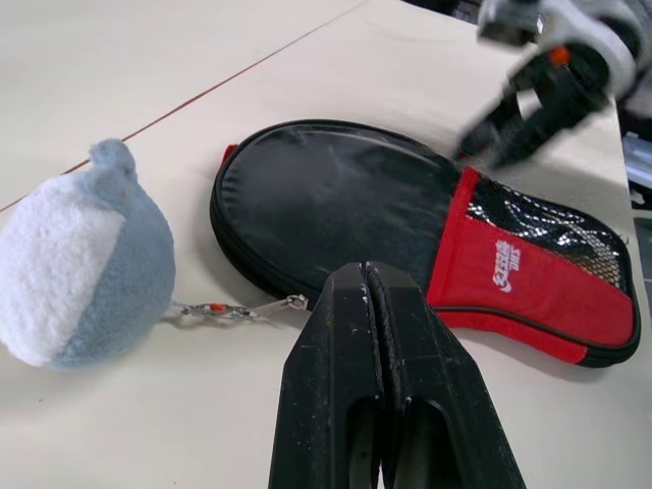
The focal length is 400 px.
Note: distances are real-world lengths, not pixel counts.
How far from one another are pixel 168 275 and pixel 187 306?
0.083 ft

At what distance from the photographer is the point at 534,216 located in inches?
11.20

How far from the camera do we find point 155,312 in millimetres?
170

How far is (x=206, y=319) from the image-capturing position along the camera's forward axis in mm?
191

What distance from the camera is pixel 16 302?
0.130 metres

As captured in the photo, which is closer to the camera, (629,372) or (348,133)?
(629,372)

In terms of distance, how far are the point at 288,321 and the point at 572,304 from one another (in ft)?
0.536

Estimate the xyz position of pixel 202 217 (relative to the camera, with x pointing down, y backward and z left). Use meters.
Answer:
(-0.017, -0.235, 0.072)

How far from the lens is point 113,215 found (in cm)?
14.1

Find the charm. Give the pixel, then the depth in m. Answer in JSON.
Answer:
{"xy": [76, 271], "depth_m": 0.133}

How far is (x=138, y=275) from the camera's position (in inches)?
5.93

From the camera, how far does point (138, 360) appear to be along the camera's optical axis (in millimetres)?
169

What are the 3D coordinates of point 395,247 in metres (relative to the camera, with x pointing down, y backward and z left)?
(0.001, -0.239, -0.042)

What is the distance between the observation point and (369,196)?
10.55 inches

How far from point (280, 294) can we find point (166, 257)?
0.061 meters

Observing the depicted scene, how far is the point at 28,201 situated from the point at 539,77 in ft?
0.899

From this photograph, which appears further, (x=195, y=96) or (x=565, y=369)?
(x=195, y=96)

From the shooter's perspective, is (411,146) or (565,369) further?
(411,146)
